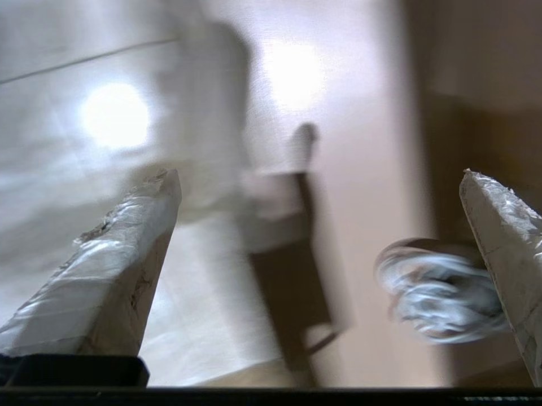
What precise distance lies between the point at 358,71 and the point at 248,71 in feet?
0.489

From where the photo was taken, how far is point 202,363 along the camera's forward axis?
0.625 m

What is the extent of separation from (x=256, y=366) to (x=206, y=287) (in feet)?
0.579

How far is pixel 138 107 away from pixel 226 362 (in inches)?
17.19

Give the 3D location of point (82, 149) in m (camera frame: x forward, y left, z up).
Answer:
(0.492, 0.247, 0.071)

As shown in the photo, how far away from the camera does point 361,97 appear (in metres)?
0.497

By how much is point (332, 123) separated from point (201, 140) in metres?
0.181

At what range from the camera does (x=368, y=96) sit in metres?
0.497

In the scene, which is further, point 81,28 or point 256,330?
point 256,330

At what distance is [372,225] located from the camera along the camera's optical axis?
1.792ft

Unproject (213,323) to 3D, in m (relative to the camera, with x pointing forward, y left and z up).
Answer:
(0.599, 0.094, -0.197)

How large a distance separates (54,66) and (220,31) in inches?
8.19

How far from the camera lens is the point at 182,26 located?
0.447m

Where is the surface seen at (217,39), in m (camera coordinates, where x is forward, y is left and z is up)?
(0.457, 0.067, 0.204)

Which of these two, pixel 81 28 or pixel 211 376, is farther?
pixel 211 376

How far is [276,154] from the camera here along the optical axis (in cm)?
51.0

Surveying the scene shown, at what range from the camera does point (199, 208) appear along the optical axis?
0.529m

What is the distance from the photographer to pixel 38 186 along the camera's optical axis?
51.1 cm

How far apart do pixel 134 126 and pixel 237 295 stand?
0.297 m

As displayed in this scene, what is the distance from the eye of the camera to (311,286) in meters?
0.583
